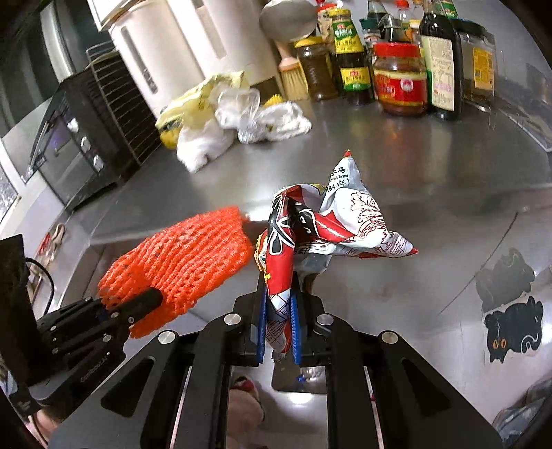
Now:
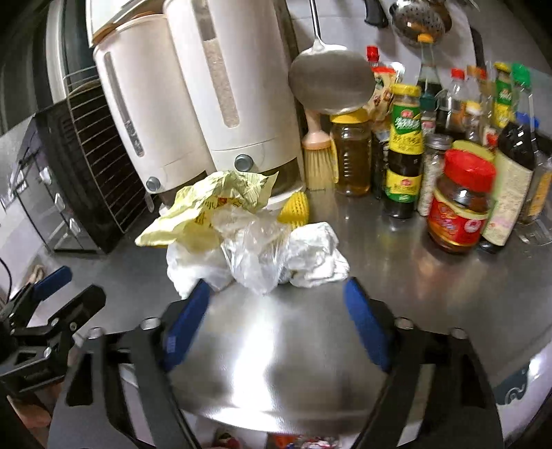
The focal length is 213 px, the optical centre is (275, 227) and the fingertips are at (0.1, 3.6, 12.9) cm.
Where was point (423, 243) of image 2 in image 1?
[381, 117]
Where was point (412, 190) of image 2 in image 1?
[360, 79]
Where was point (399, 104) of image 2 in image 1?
[335, 22]
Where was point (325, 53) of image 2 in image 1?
[280, 2]
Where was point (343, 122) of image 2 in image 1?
[303, 45]
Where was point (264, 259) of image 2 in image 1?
[244, 115]
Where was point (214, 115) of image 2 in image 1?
[208, 54]
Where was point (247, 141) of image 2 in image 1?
[234, 66]
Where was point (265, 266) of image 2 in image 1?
[244, 116]
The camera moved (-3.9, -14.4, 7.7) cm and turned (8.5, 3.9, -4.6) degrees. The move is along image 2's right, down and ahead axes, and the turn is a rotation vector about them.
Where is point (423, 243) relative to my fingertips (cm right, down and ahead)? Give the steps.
Same point in image 1: (381, 117)
Lens distortion: too large to triangulate
Estimated depth ≈ 22.6 cm
Right of the camera ≈ 19.1 cm
Down from the camera ≈ 2.1 cm
Offset = (right, down, depth) - fingertips = (19.1, 2.1, 22.6) - (0.1, 3.6, 12.9) = (19.0, -1.5, 9.7) cm
Would closing now pinch that exact spot? no
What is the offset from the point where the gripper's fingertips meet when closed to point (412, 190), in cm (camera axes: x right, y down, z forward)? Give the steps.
Same point in image 1: (360, 79)
Lens distortion: too large to triangulate
Estimated depth ≈ 23.8 cm
Right of the camera ≈ 18.2 cm
Down from the camera ≈ -4.9 cm
Offset = (right, down, depth) - fingertips = (18.2, -4.9, 23.8) - (0.1, 3.6, 12.9) = (18.1, -8.5, 10.9) cm
Would closing now pinch that exact spot? no
